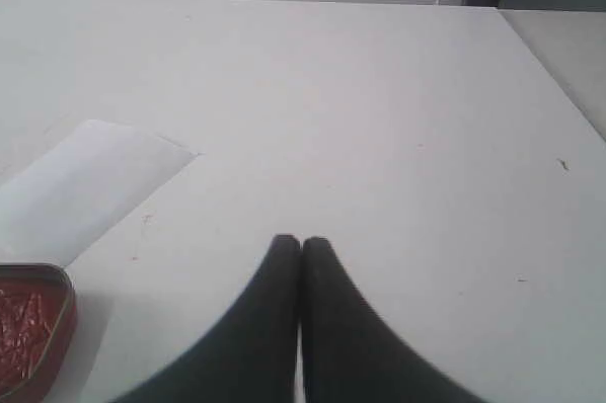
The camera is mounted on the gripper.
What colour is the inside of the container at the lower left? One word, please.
Red
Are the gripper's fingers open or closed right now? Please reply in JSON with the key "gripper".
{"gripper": "closed"}
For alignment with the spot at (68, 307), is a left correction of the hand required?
yes
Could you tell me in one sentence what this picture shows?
Two dark gripper fingers reach over a pale, lightly marked surface, with a white sheet and part of a red container on the left.
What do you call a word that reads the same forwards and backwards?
A palindrome
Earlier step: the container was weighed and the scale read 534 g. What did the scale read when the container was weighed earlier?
The scale read 534 g.
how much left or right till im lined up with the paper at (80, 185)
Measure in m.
0.160 m left
